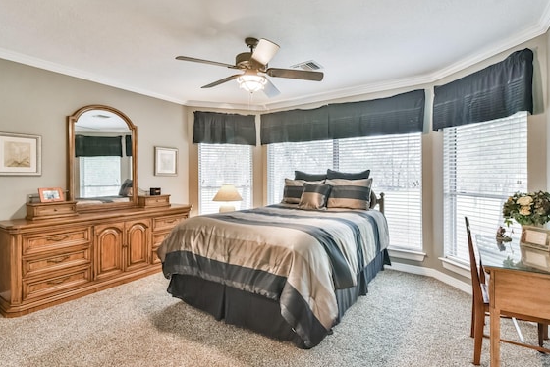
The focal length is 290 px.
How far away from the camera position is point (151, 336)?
242cm

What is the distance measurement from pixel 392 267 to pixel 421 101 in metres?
2.28

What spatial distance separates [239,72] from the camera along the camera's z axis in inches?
133

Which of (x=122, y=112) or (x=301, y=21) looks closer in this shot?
(x=301, y=21)

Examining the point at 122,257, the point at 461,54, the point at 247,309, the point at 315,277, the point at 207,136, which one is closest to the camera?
the point at 315,277

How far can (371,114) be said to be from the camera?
4.01 meters

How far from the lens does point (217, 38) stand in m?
2.67

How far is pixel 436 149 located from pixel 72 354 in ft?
13.5

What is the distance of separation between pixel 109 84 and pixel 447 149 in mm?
4432

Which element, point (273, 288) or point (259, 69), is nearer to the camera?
point (273, 288)

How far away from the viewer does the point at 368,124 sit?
13.3ft

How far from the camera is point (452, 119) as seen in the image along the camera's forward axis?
3.17m

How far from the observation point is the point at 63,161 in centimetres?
354

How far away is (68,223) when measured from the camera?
3142 millimetres

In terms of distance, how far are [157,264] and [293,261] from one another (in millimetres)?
2656

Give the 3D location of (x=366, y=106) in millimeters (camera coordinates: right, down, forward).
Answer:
(1337, -1119, 4062)

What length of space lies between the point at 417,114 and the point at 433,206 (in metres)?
1.21

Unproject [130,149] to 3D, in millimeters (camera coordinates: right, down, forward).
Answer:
(-2041, -484, 4155)

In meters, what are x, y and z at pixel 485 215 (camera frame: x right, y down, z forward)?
(2.24, 0.34, 2.94)

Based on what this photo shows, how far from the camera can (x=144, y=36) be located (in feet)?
8.75

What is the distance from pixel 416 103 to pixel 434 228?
5.34 ft

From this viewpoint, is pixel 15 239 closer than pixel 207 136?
Yes

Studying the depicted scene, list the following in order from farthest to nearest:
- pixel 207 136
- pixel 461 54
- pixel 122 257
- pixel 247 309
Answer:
pixel 207 136
pixel 122 257
pixel 461 54
pixel 247 309
